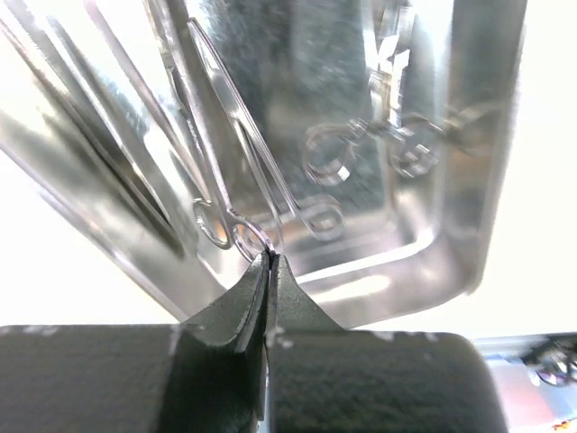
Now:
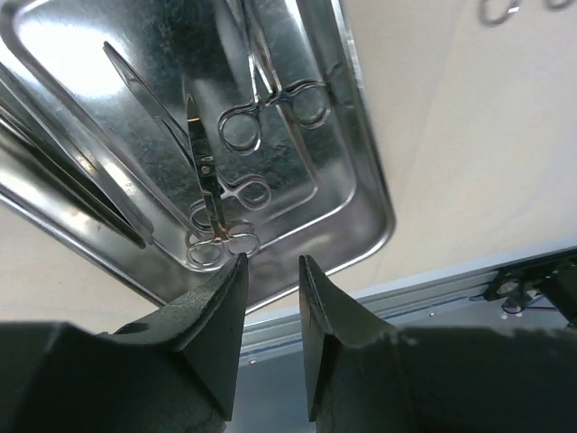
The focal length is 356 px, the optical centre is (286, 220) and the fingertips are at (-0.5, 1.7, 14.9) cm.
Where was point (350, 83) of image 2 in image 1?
[495, 131]
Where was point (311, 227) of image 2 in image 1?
[373, 267]
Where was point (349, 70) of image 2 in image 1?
[500, 119]
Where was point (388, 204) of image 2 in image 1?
[480, 262]
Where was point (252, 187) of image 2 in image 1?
[323, 213]
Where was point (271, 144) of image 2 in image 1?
[358, 171]
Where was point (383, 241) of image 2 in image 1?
[458, 298]
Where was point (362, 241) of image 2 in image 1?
[431, 293]
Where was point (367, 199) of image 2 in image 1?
[449, 248]
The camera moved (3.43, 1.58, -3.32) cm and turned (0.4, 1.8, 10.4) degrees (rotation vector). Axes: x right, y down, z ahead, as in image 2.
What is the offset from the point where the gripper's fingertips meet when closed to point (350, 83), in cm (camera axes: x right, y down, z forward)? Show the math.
In image 1: (495, 131)
Lens distortion: small
With the camera's turn undone = (495, 131) rotated by (-0.4, -1.8, -10.4) degrees = (461, 101)
Shift in x = 461 − 350 = 111 px
Pixels from centre = 461 − 286 = 175 px
Depth = (focal length × move right − pixels from centre × move ahead) / shift = (356 × 3.43 − 175 × (-3.32)) / 111 = (1221.08 − (-581)) / 111 = 1802.08 / 111 = 16.2 cm
Right of the camera = (x − centre x) × depth / focal length = (350 − 286) × 16.2 / 356 = 2.9 cm
Down from the camera = (y − centre y) × depth / focal length = (83 − 220) × 16.2 / 356 = -6.2 cm
From the fingertips = (right, down, depth) − fingertips = (2.9, -6.2, 16.2) − (-0.5, 1.7, 14.9) = (3.4, -7.9, 1.3) cm
Between the fingers? no
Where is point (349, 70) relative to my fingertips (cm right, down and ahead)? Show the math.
In image 1: (500, 119)
Lens distortion: small
With the camera's turn undone = (500, 119) rotated by (-0.4, -1.8, -10.4) degrees = (464, 88)
Shift in x = 464 − 349 = 115 px
Pixels from centre = 464 − 286 = 178 px
Depth = (focal length × move right − pixels from centre × move ahead) / shift = (356 × 3.43 − 178 × (-3.32)) / 115 = (1221.08 − (-590.96)) / 115 = 1812.04 / 115 = 15.8 cm
Right of the camera = (x − centre x) × depth / focal length = (349 − 286) × 15.8 / 356 = 2.8 cm
Down from the camera = (y − centre y) × depth / focal length = (70 − 220) × 15.8 / 356 = -6.7 cm
From the fingertips = (right, down, depth) − fingertips = (2.8, -6.7, 15.8) − (-0.5, 1.7, 14.9) = (3.3, -8.4, 0.9) cm
Between the fingers? no
